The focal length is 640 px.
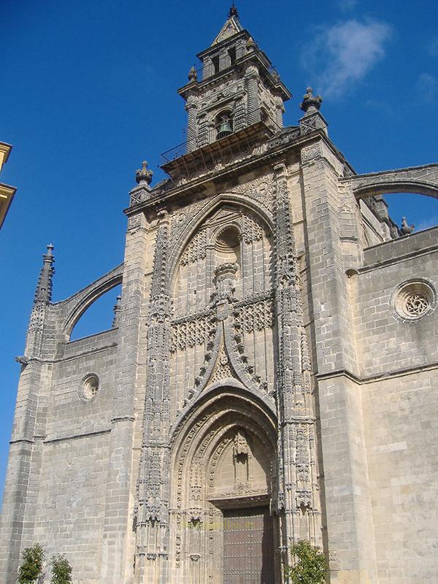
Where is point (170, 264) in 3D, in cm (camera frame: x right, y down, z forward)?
(-135, -76, 1766)

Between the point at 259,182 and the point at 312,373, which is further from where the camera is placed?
the point at 259,182

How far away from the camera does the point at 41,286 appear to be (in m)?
20.2

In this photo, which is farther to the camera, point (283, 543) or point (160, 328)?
point (160, 328)

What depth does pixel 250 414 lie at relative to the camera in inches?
573

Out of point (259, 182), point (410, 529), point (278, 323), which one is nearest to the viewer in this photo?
point (410, 529)

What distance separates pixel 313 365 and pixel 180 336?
4.22 metres

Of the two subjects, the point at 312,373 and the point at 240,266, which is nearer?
the point at 312,373

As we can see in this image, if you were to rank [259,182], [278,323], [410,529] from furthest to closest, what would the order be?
[259,182] → [278,323] → [410,529]

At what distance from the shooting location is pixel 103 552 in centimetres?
1491

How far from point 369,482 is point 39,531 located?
30.7ft

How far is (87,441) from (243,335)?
5435 millimetres

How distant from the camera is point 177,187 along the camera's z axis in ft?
60.0

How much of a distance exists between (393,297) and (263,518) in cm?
570

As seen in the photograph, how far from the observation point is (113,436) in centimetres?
1603

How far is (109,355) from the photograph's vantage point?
1788 centimetres

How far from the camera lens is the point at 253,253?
53.6 ft

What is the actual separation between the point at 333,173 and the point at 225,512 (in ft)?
28.3

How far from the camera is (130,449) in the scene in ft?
51.4

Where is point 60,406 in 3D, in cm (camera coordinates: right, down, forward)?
(-460, 332, 1848)

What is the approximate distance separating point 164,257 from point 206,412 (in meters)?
4.77

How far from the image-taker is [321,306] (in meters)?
13.9

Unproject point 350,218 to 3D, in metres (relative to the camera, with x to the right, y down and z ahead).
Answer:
(3.15, -1.76, 15.27)
